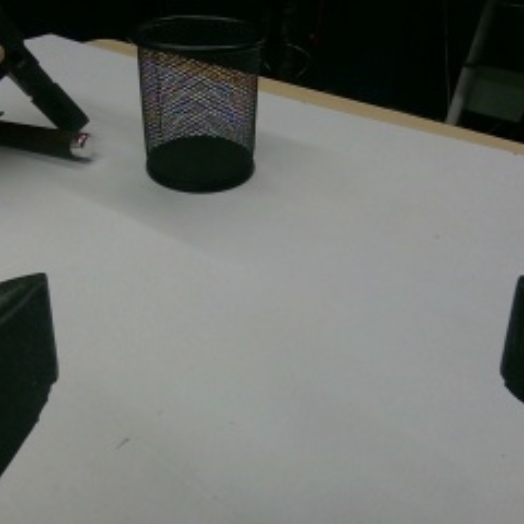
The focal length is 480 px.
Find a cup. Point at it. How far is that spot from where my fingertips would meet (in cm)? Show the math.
Where the fingertips would meet: pixel (272, 289), depth ≈ 11.2 cm
Cup: pixel (199, 51), depth ≈ 27.4 cm
Ahead = object depth − fingertip depth = 27.4 − 11.2 = 16.2 cm
Right of the fingertips ≈ -2.9 cm
Down from the fingertips ≈ -12.8 cm
Distance = √(ahead² + right² + down²) = √(16.2² + (-2.9)² + (-12.8)²) = 20.8 cm
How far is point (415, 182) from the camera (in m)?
0.36
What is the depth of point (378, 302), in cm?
25.6
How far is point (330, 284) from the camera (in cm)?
26.5
